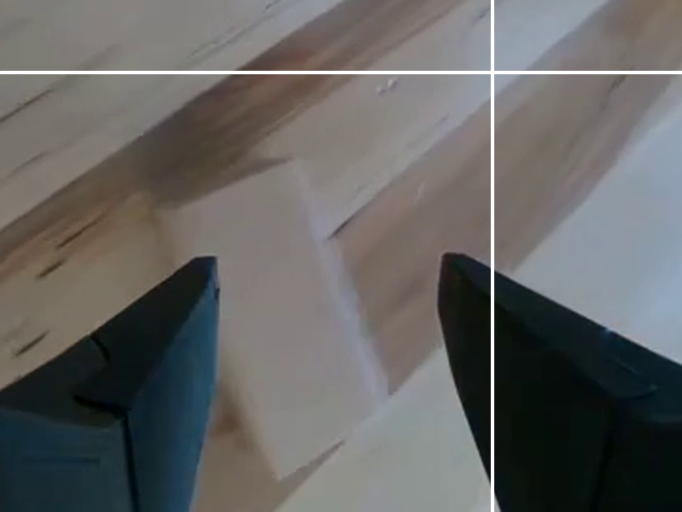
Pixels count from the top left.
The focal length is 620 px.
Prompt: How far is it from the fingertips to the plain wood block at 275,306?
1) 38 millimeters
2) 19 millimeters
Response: 1

